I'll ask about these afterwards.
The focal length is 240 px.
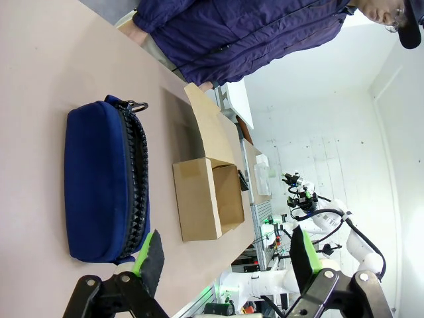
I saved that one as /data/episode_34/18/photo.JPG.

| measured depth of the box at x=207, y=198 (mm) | 516 |
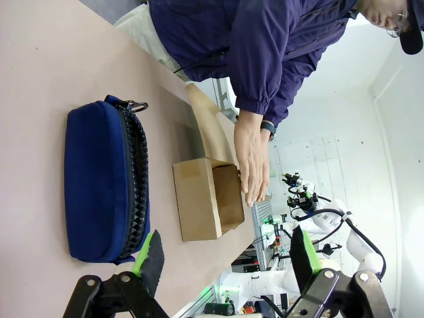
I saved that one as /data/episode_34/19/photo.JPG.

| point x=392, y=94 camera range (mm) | 2365 |
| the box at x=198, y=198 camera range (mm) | 524 |
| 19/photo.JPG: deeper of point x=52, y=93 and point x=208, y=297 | point x=208, y=297 |
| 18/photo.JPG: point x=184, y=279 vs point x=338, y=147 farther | point x=338, y=147 |
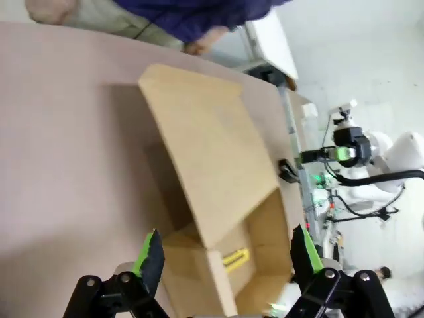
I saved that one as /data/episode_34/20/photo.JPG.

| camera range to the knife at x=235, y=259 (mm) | 413 |
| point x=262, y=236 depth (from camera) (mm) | 453 |
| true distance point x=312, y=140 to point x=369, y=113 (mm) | 1364 |
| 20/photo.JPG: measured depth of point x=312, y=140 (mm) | 1965 |
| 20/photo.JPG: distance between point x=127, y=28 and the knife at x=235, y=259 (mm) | 446 |
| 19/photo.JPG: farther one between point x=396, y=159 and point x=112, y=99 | point x=396, y=159 |
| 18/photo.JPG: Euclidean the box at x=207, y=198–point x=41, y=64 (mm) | 407 |
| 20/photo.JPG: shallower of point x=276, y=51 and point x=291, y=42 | point x=276, y=51 |
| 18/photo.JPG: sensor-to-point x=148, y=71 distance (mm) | 532 |
